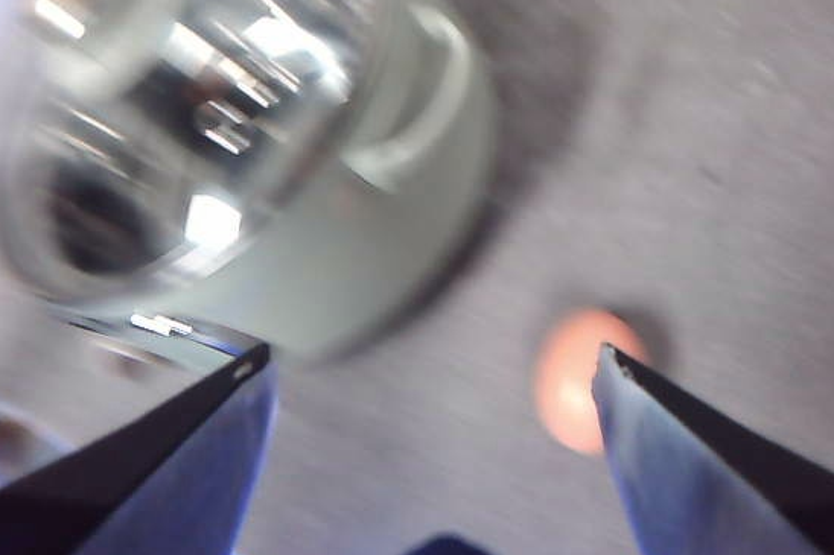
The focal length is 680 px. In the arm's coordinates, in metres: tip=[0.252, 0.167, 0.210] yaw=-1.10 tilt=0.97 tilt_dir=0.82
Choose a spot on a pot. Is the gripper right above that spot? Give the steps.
Pot: pixel (242, 125)
Where the gripper would land: (641, 501)
Gap right in the picture ≈ -0.195 m
Gap up in the picture ≈ 0.215 m
Picture right, in the arm's axes = (cos(yaw), sin(yaw)) = (cos(-1.10), sin(-1.10)) = (0.454, -0.891)
Picture up, in the arm's axes = (-sin(yaw), cos(yaw)) = (0.891, 0.454)
Move = gap right × picture right + gap up × picture up = -0.195 × (0.454, -0.891) + 0.215 × (0.891, 0.454) = (0.103, 0.271) m
Goal = tip + move = (0.252, 0.167) + (0.103, 0.271) = (0.355, 0.438) m
Distance to move = √(0.103² + 0.271²) = 0.290 m
Lined up (within 0.02 m)? 0.290 ≥ 0.02, so no
